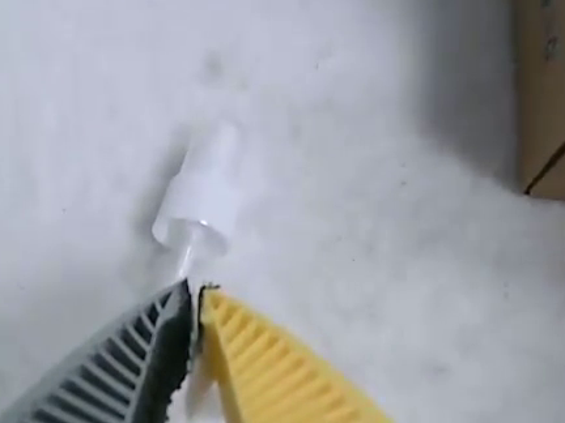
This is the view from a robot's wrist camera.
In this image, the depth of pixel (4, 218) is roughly 17.7cm.
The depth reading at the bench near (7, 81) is 20.1cm.
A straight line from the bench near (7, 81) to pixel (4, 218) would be 5.5cm long.
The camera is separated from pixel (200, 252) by 17.1cm.
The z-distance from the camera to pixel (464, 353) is 16.7cm.
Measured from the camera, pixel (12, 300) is 16.6cm away.
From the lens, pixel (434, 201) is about 18.8cm away.
